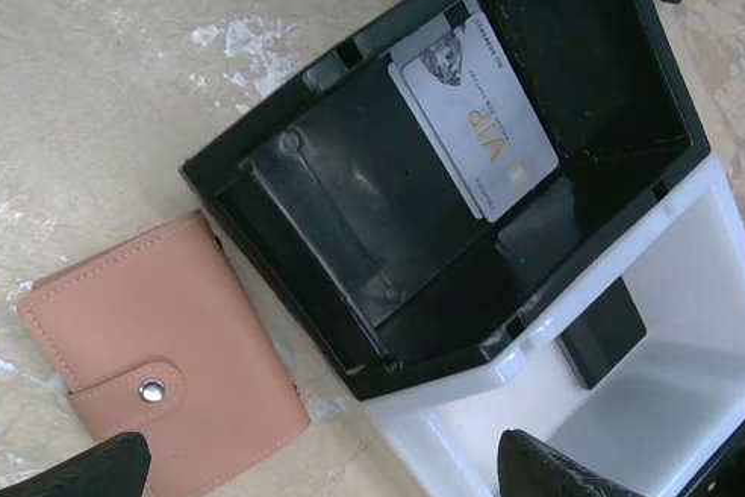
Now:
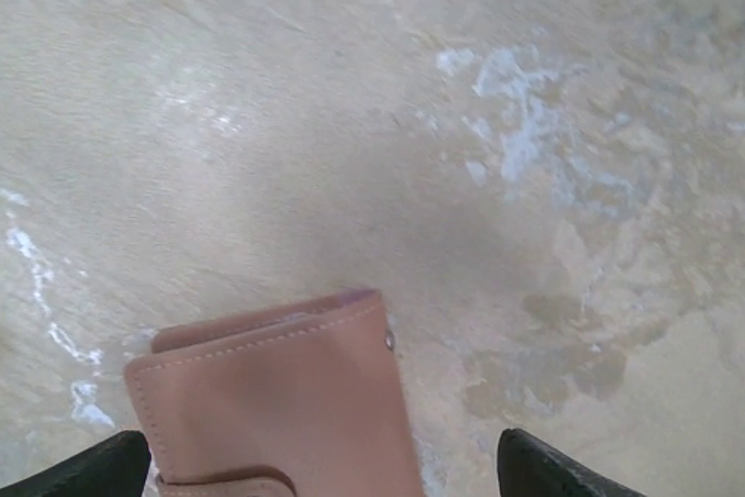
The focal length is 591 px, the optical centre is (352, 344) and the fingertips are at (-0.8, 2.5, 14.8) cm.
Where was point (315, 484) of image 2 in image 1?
[193, 360]
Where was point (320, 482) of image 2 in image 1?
[196, 358]
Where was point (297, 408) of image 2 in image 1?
[162, 303]
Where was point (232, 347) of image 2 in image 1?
[99, 267]
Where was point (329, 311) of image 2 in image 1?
[165, 224]
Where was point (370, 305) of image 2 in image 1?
[194, 216]
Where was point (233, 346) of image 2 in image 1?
[99, 265]
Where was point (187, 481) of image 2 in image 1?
[90, 384]
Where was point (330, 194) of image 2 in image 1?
[142, 147]
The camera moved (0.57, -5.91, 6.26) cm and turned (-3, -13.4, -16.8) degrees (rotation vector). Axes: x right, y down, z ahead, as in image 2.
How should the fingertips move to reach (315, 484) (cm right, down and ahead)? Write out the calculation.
Match in image 1: (193, 360)
Lens distortion: small
Corrected for the turn = (193, 360) rotated by (3, 13.4, 16.8) degrees = (339, 304)
Disparity in y = 304 − 484 = -180 px
Pixels from centre = 304 − 344 = -40 px
Depth = (focal length × move down − pixels from centre × move ahead) / disparity = (591 × (-5.91) − (-40) × 6.26) / (-180) = (-3492.81 − (-250.4)) / (-180) = -3242.41 / (-180) = 18.0 cm
Right of the camera = (x − centre x) × depth / focal length = (315 − 352) × 18.0 / 591 = -1.1 cm
Down from the camera = (y − centre y) × depth / focal length = (484 − 344) × 18.0 / 591 = 4.3 cm
Offset = (right, down, depth) − fingertips = (-1.1, 4.3, 18.0) − (-0.8, 2.5, 14.8) = (-0.3, 1.8, 3.2) cm
Would closing now pinch that exact spot? no
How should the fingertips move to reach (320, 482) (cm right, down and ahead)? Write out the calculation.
Match in image 1: (196, 358)
Lens distortion: small
Corrected for the turn = (196, 358) rotated by (3, 13.4, 16.8) degrees = (343, 303)
Disparity in y = 303 − 482 = -179 px
Pixels from centre = 303 − 344 = -41 px
Depth = (focal length × move down − pixels from centre × move ahead) / disparity = (591 × (-5.91) − (-41) × 6.26) / (-179) = (-3492.81 − (-256.66)) / (-179) = -3236.15 / (-179) = 18.1 cm
Right of the camera = (x − centre x) × depth / focal length = (320 − 352) × 18.1 / 591 = -1.0 cm
Down from the camera = (y − centre y) × depth / focal length = (482 − 344) × 18.1 / 591 = 4.2 cm
Offset = (right, down, depth) − fingertips = (-1.0, 4.2, 18.1) − (-0.8, 2.5, 14.8) = (-0.2, 1.7, 3.3) cm
Would closing now pinch that exact spot? no
